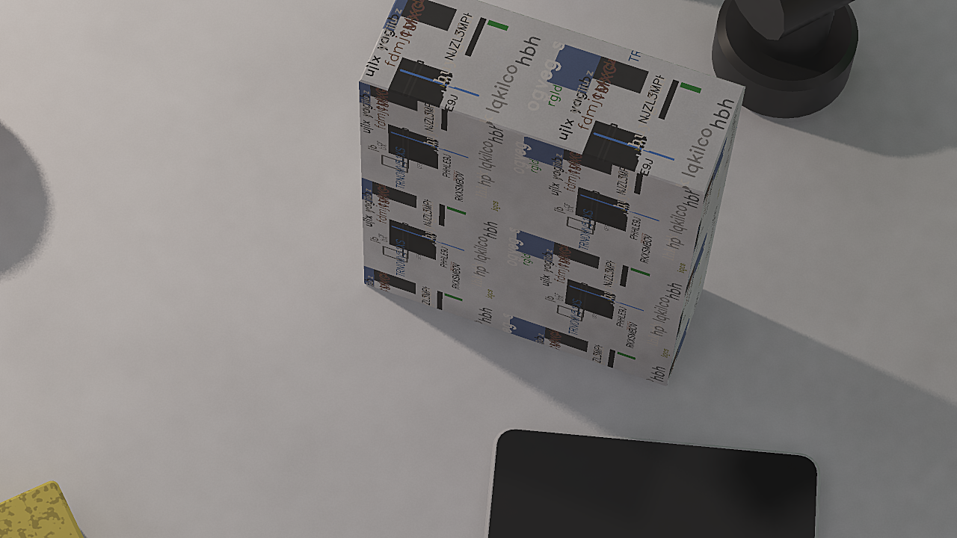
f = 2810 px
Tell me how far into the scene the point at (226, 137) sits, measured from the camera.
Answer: 1.44m
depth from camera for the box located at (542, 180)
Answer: 1.25m
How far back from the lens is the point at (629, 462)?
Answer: 1.35m
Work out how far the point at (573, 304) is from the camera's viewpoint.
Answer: 1.34m
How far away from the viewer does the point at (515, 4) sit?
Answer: 1.48m
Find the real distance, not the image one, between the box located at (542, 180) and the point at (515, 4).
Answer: 0.26m
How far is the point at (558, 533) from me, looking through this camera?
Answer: 1.34m
